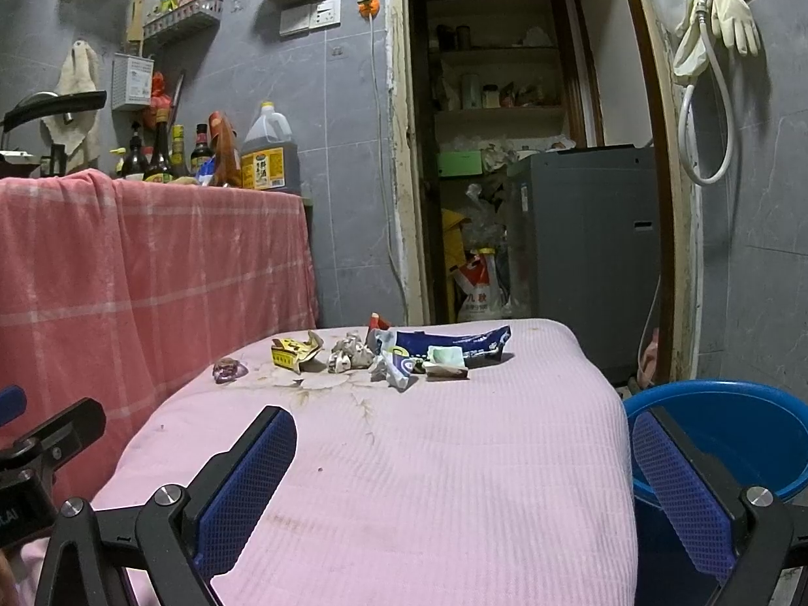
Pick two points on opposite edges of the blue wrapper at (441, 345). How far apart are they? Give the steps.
Actual span ≈ 10.7 cm
Edge pixels: (400, 347), (506, 343)
Span in pixels = √((506 - 400)² + (347 - 343)²) = 106 px
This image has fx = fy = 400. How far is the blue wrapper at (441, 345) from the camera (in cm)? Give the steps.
Depth = focal length × actual span / span in pixels = 400 × 10.7 / 106 = 40.4 cm
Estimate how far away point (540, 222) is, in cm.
126.9
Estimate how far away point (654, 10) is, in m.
0.800
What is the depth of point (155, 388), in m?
0.368
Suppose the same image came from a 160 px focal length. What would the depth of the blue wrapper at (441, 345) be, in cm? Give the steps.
Depth = focal length × actual span / span in pixels = 160 × 10.7 / 106 = 16.2 cm
